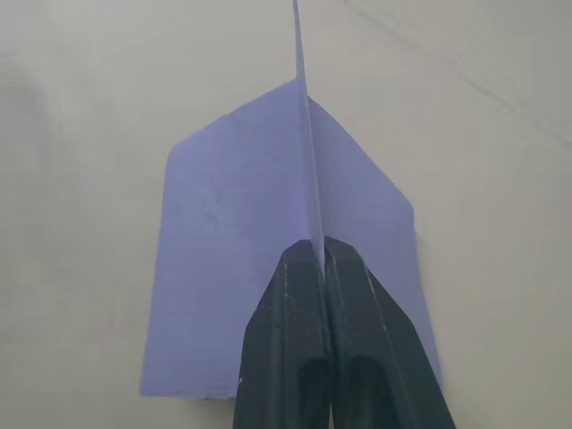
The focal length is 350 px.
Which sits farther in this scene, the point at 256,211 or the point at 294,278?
the point at 256,211

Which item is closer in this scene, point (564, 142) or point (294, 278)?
point (294, 278)

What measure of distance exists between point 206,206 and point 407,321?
0.322 ft

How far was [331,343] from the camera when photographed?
2.40 inches

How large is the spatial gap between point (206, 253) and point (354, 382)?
85 millimetres

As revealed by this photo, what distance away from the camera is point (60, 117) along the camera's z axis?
0.20 m

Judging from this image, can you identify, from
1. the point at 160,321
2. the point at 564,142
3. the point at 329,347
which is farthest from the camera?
the point at 564,142

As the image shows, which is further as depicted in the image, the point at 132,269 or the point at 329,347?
the point at 132,269

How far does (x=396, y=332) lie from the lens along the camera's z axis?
2.47 inches

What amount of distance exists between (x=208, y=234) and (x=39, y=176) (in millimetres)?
102

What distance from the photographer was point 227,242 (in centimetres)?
13.2

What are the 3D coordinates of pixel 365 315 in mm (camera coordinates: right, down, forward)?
(15, 19, 64)

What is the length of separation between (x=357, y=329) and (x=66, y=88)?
0.764ft

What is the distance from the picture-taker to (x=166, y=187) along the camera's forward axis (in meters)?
0.16

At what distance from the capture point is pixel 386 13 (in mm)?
321

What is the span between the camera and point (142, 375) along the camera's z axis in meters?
0.12

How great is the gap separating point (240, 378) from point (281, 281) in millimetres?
21

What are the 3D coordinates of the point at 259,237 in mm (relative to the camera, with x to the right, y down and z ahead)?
(-10, 9, 130)

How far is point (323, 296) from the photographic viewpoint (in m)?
0.07

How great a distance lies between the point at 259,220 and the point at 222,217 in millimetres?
16

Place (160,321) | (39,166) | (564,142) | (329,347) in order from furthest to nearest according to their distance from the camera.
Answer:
1. (564,142)
2. (39,166)
3. (160,321)
4. (329,347)

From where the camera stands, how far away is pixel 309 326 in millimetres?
61

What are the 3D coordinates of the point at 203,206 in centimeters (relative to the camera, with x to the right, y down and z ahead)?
(-3.4, -0.2, 14.5)
